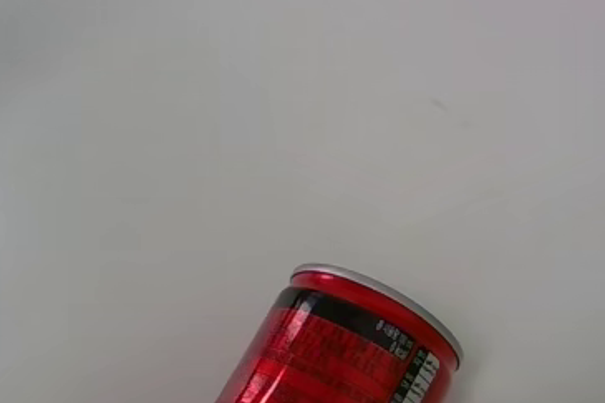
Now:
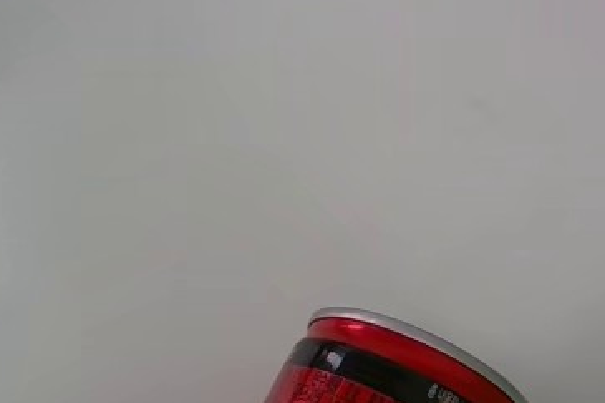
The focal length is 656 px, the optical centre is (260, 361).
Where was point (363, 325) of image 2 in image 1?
[332, 277]
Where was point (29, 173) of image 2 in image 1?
[59, 152]
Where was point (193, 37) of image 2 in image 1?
[200, 36]
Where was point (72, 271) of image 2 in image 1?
[96, 236]
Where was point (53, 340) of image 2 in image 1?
[81, 294]
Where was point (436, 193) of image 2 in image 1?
[402, 176]
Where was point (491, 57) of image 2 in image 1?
[453, 61]
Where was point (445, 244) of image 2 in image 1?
[407, 218]
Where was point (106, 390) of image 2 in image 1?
[126, 335]
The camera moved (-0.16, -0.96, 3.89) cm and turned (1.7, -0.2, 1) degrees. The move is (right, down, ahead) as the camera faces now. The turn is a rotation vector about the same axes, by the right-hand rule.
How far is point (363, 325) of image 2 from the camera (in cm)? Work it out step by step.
Match in image 1: (332, 277)
Lens distortion: small
With the camera's turn undone = (332, 277) rotated by (-1.7, 0.2, -1) degrees = (333, 295)
Parallax in x = 333 - 363 = -30 px
Pixels from centre = 333 - 260 = 73 px
Depth = (focal length * move right - pixels from centre * move ahead) / parallax = (656 * (-0.16) - 73 * 3.89) / (-30) = (-104.96 - 283.97) / (-30) = -388.93 / (-30) = 13.0 cm
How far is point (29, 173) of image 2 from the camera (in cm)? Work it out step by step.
Match in image 1: (59, 152)
Lens distortion: small
With the camera's turn undone = (59, 152) rotated by (-1.7, 0.2, -1) degrees = (60, 177)
Parallax in x = 60 - 29 = 31 px
Pixels from centre = 60 - 260 = -200 px
Depth = (focal length * move right - pixels from centre * move ahead) / parallax = (656 * (-0.16) - (-200) * 3.89) / 31 = (-104.96 - (-778)) / 31 = 673.04 / 31 = 21.7 cm
